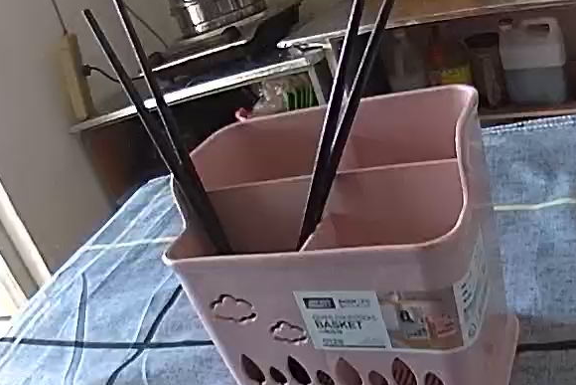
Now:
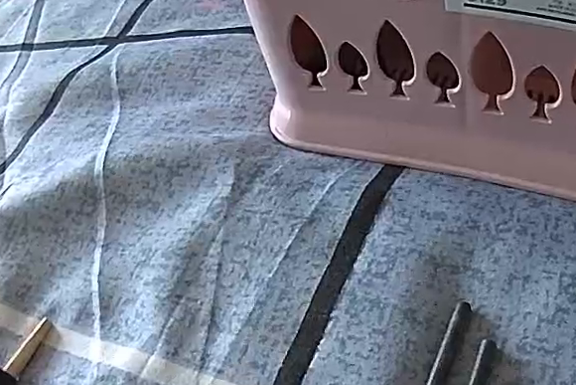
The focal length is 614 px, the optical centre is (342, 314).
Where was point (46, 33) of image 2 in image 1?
[91, 334]
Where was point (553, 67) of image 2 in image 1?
[379, 370]
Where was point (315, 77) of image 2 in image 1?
[260, 384]
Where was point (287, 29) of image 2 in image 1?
[240, 361]
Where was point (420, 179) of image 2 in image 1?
out of view
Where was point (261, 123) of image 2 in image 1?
out of view
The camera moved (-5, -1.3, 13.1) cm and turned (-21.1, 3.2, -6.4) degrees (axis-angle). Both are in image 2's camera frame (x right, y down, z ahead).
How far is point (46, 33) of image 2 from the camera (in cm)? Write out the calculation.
Same point in image 1: (91, 334)
Lens distortion: too large to triangulate
Depth by eye: about 29.3 cm
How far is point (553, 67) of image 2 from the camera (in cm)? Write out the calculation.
Same point in image 1: (379, 370)
Lens distortion: too large to triangulate
Depth by eye: about 14.1 cm
